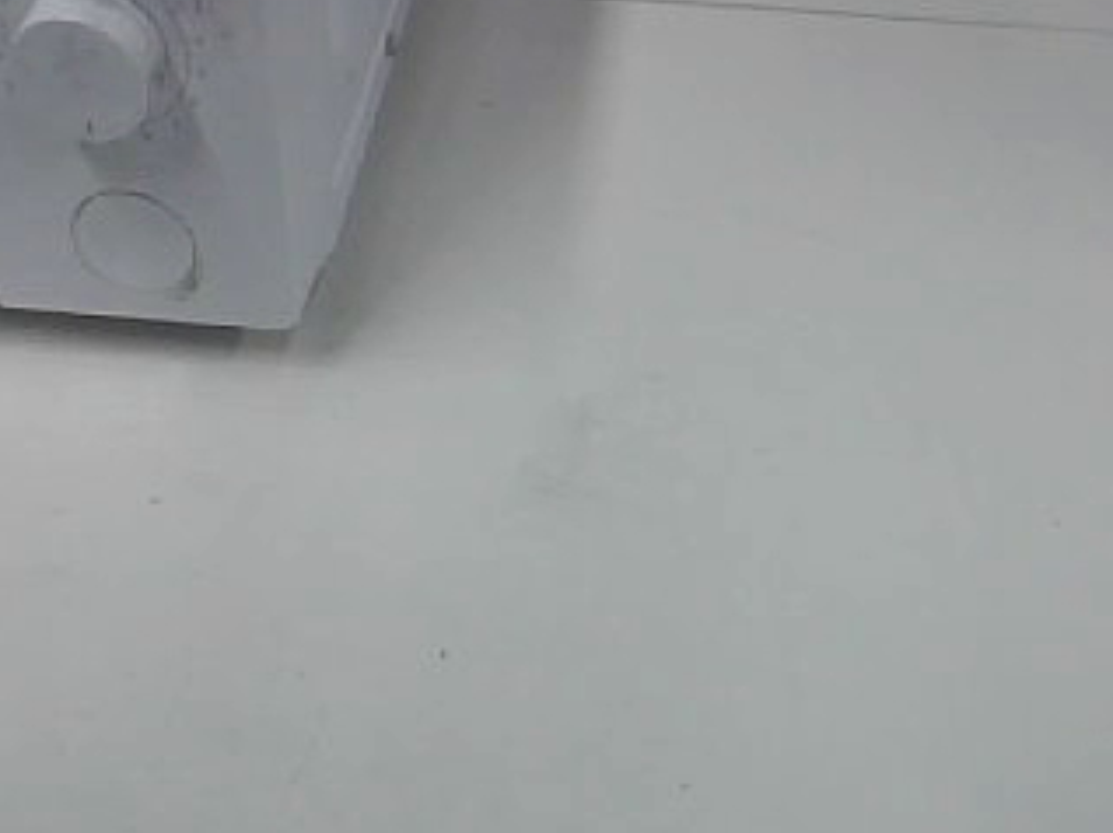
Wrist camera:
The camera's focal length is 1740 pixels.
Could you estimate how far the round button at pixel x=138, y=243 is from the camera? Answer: It's roughly 0.511 metres from the lens.
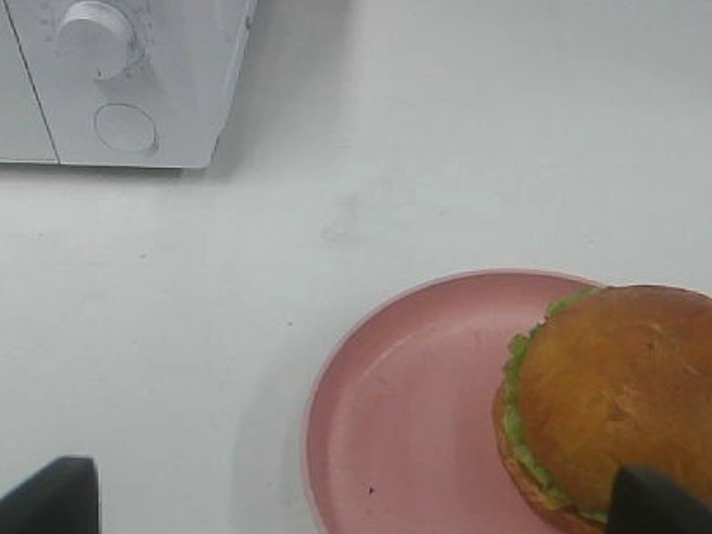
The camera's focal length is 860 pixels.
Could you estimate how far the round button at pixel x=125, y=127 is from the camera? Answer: It's roughly 0.507 metres from the lens.
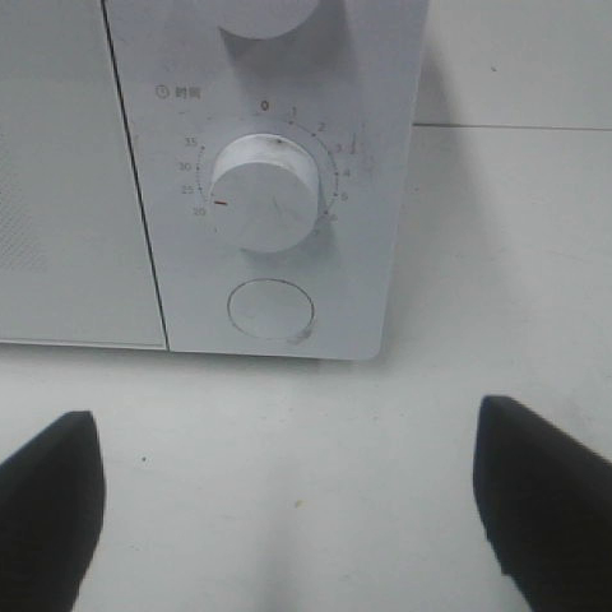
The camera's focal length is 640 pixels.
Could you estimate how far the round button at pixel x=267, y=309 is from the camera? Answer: It's roughly 0.260 metres from the lens.
